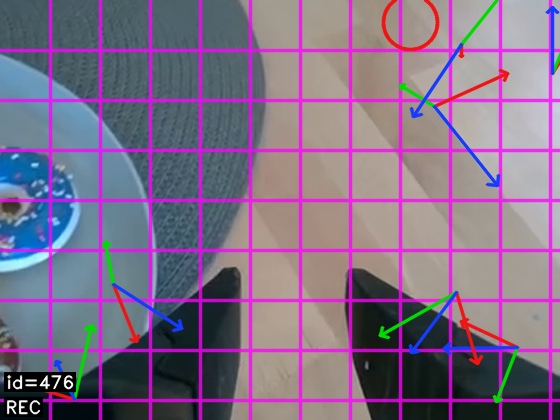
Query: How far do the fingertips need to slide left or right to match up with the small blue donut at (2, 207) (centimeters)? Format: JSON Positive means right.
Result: {"right_cm": -10.7}
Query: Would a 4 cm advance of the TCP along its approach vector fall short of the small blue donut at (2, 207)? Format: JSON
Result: {"value": true}
